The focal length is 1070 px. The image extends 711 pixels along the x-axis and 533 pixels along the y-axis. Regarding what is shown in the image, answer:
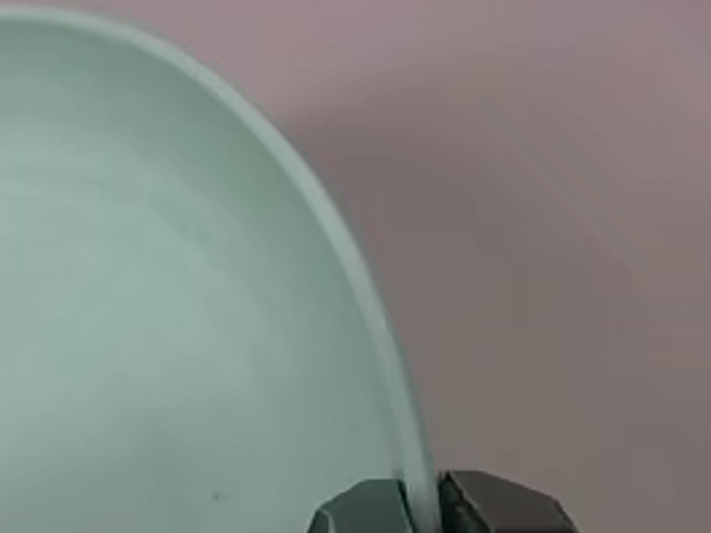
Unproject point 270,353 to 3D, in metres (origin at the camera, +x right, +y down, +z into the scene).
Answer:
(-0.010, 0.011, 0.127)

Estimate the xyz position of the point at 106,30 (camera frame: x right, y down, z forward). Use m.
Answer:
(-0.035, -0.032, 0.150)

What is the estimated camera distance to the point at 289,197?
0.405 feet

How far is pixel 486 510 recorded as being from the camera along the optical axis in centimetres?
8.4

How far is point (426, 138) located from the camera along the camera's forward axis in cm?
23.0

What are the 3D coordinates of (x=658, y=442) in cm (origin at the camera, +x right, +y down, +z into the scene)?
(4.9, 2.9, 17.3)

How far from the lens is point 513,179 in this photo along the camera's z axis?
8.45 inches

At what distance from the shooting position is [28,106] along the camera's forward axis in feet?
0.52

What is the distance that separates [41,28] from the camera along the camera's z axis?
0.15m

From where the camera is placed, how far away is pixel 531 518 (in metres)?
0.08

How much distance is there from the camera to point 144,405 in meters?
0.14

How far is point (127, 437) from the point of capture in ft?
0.44
